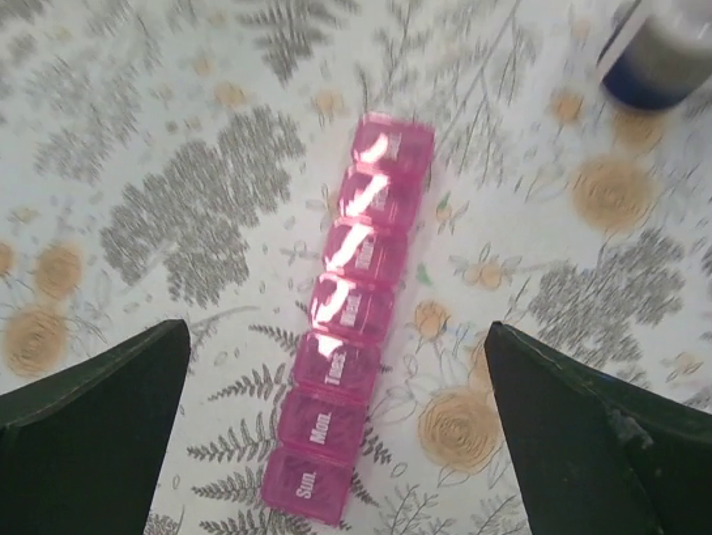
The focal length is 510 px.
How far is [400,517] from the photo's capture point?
0.824ft

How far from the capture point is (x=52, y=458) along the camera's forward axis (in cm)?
7.9

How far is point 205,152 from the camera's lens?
293mm

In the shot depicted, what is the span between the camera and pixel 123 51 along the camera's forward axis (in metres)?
0.309

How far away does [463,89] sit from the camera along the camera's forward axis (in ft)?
0.947

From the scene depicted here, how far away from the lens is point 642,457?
7.5 cm

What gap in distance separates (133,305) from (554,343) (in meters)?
0.225

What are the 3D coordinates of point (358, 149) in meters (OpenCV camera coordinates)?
(0.001, -0.060, 0.264)

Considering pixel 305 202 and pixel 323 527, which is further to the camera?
pixel 305 202

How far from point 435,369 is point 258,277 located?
0.106 meters

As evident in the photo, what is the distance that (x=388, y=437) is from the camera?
0.847 feet

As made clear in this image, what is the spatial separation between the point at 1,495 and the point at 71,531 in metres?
0.022

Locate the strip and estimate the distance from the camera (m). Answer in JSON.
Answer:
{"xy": [354, 314], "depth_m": 0.249}

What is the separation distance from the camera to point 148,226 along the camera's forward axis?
28.7 centimetres

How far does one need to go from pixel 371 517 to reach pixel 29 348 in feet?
0.684

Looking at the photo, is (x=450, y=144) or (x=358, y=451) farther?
(x=450, y=144)

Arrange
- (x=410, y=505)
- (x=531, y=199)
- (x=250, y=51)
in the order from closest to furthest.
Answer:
1. (x=410, y=505)
2. (x=531, y=199)
3. (x=250, y=51)

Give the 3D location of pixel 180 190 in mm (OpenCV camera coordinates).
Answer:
(-100, -44, 290)
